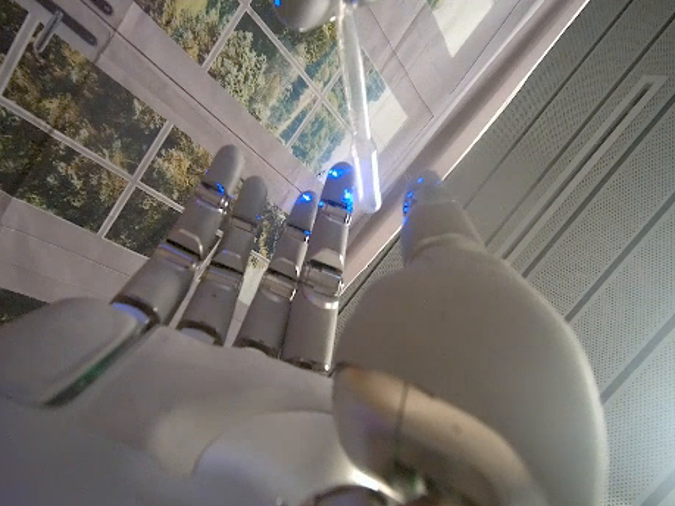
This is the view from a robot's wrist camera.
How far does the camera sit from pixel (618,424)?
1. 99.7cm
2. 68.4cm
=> 1. 99.7cm
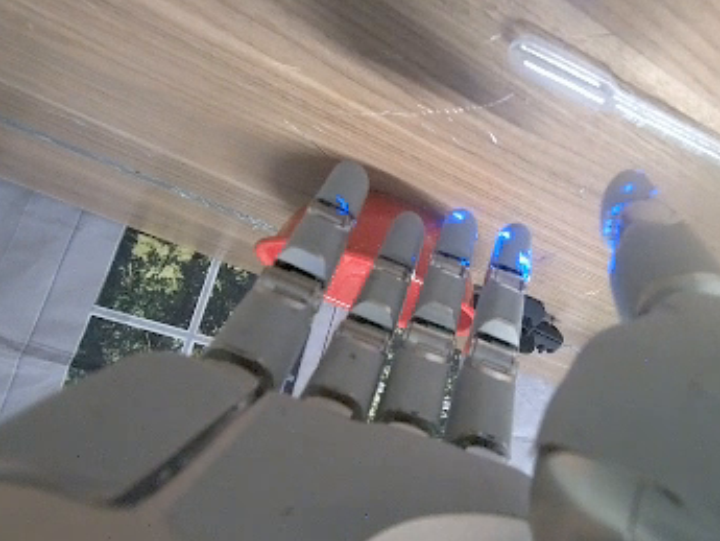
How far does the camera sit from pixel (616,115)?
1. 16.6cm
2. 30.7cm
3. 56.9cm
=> 1. 16.6cm
